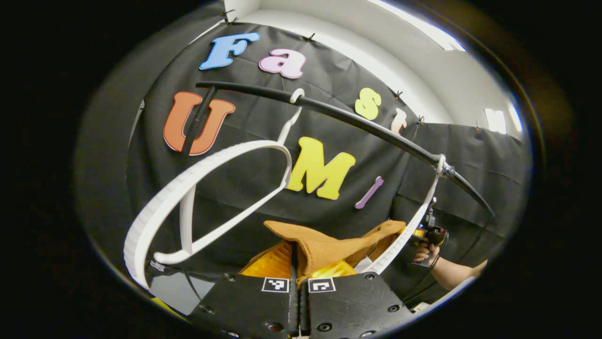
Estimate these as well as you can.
Input: How far does the camera sit from the black rail at <357, 123> in centimeters? Return JSON.
Output: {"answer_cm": 16.1}
Input: Can you tell how far the spot at <277, 267> is from the camera in centimeters? Return JSON.
Output: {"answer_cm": 8.1}
Input: Of the spot at <412, 188> and the spot at <287, 73>, which one is farther from the camera? Return JSON.
Output: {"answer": "spot at <412, 188>"}
Input: Of the spot at <402, 125> and the spot at <320, 181>, is the latter farther from the camera? Return JSON.
Output: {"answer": false}
Input: Could you work out the distance between the spot at <287, 73> and the black rail at <357, 123> in centimeters? Return JSON.
Output: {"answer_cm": 57.2}
Input: Between the spot at <277, 267> and the spot at <402, 125>, what's the distance in centimeters? Return JSON.
Output: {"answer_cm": 111.0}
